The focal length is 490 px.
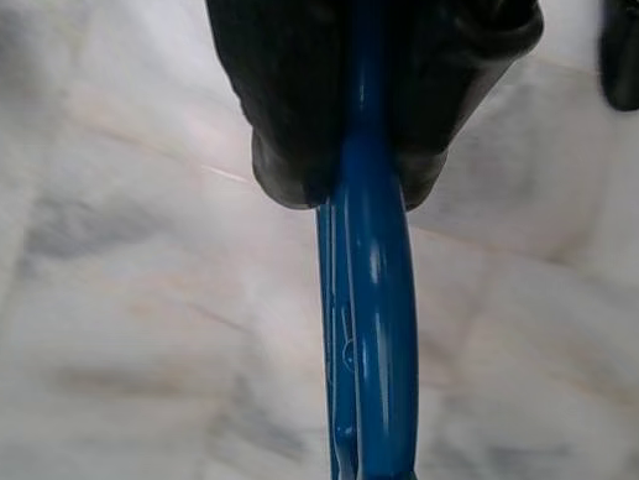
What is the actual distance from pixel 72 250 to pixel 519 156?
583mm

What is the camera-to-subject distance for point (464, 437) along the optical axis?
65.5cm

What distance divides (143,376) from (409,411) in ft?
2.18

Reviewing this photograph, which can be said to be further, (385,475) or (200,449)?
(200,449)

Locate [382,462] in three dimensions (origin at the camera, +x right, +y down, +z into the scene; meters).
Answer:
(0.009, 0.030, 0.068)

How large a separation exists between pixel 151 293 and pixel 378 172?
0.63 meters

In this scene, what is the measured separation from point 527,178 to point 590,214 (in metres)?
0.09

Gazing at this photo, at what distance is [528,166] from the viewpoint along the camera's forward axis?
1.995 ft

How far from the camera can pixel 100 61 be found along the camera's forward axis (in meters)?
0.61

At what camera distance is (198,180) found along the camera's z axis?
0.63 meters

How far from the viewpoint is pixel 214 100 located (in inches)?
24.29

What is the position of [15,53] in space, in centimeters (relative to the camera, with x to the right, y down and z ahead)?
(-37.3, -22.9, 61.8)

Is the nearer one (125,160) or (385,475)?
(385,475)

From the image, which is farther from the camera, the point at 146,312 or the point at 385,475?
the point at 146,312

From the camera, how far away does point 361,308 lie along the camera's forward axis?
0.227 ft

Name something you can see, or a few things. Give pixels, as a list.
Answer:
- blue hanger [367, 337]

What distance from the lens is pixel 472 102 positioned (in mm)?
70

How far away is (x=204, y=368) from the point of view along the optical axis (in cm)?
66.1
